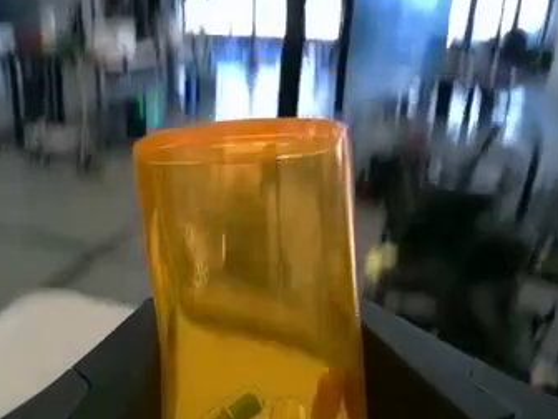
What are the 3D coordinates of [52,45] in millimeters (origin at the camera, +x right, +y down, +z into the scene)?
(-1720, -1246, 3896)

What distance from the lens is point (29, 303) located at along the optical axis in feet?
1.360

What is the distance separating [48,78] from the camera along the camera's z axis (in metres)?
3.925

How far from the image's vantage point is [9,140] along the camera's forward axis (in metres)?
3.980

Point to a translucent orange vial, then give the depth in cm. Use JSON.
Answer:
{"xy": [256, 315], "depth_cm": 8.2}

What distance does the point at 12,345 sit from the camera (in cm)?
38.5

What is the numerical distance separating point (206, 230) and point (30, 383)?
1.296 ft

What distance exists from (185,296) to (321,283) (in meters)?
0.021

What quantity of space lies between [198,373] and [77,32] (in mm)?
4336

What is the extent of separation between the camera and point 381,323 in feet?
0.305

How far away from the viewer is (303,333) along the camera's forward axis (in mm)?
83

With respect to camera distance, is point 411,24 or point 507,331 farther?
point 411,24

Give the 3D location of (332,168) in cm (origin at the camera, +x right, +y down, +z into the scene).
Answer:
(0.8, -0.6, 8.6)

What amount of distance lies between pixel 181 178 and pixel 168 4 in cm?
427.2

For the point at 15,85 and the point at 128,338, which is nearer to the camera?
the point at 128,338

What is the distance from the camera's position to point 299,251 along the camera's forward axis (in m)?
0.083

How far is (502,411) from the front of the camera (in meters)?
0.065

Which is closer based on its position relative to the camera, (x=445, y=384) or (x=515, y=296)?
(x=445, y=384)
